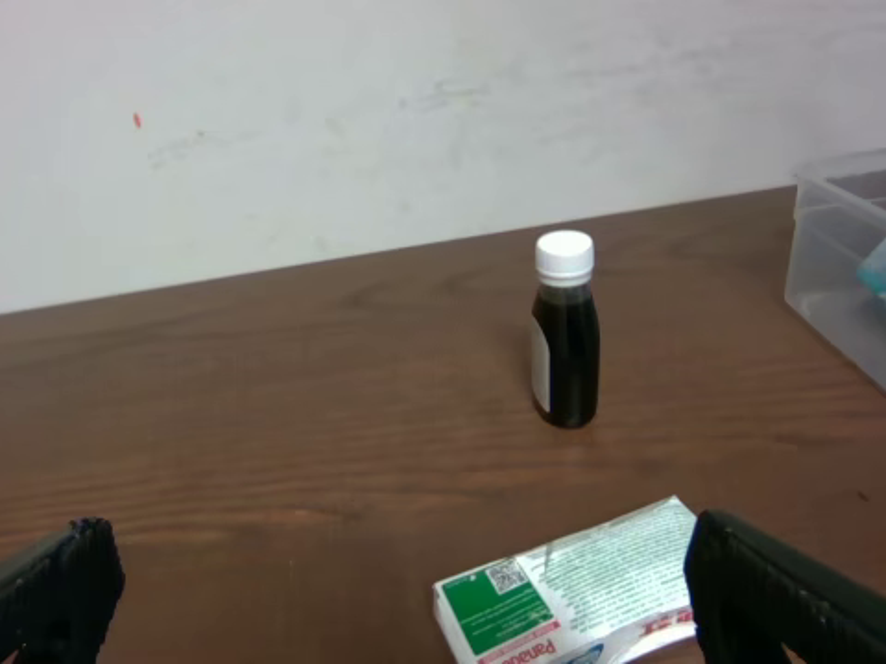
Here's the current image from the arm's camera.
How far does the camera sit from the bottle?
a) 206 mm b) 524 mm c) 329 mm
c
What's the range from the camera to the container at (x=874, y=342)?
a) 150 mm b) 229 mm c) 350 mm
c
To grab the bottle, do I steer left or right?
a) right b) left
a
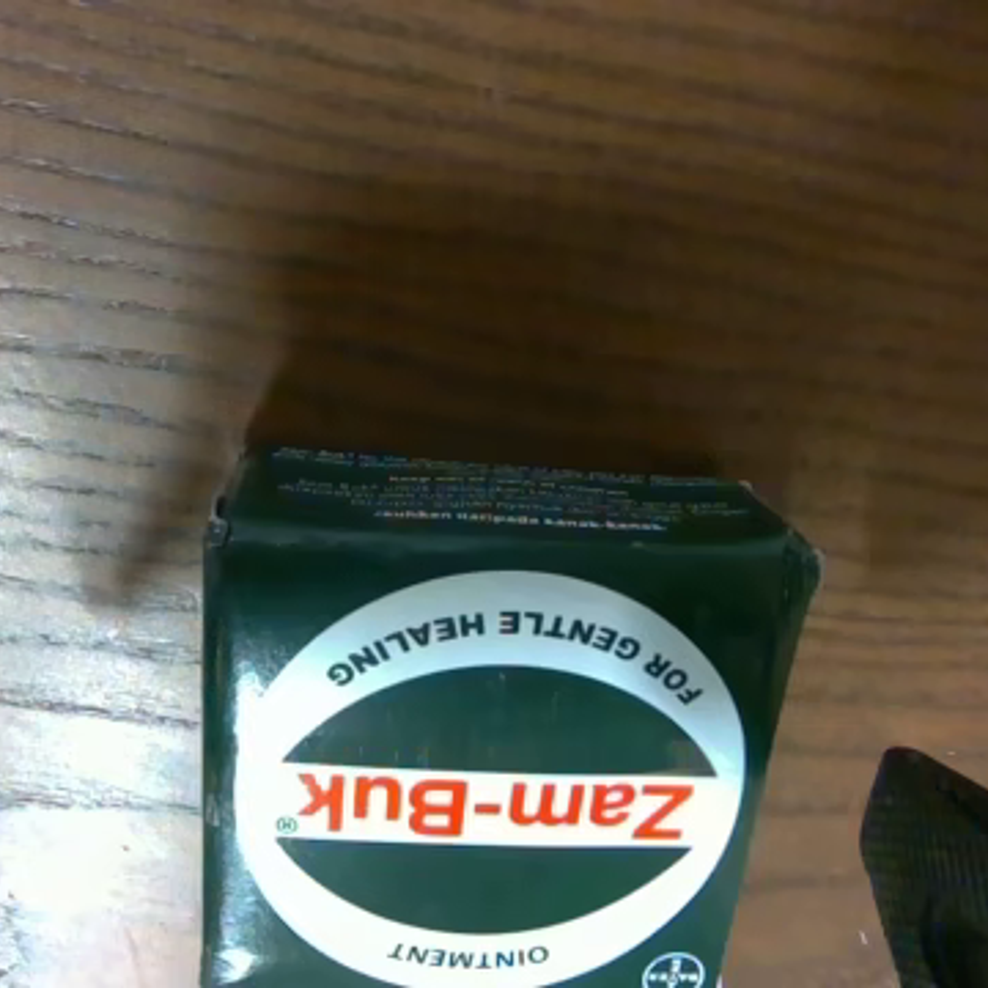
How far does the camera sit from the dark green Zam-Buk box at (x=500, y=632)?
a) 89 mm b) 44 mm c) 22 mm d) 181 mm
a
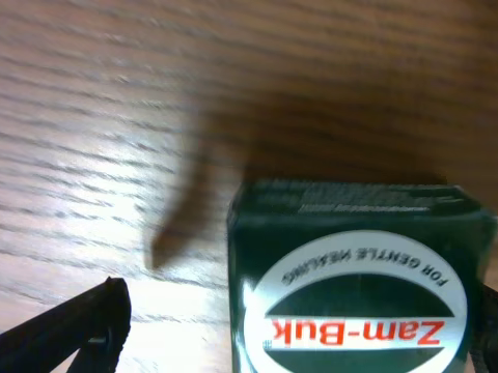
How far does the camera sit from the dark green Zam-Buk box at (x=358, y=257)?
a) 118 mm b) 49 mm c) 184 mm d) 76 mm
d
